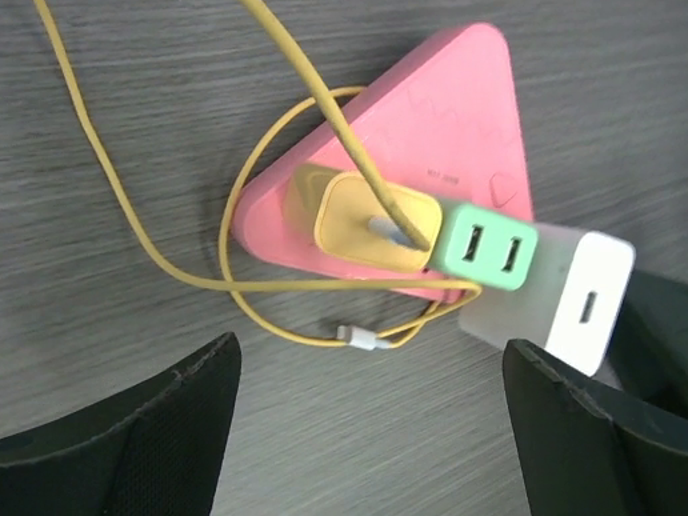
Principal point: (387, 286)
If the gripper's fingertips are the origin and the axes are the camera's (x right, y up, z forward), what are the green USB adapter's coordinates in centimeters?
[3.8, 3.0, 3.1]

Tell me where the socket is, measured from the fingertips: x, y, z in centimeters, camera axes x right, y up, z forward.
[1.9, 8.8, 5.6]

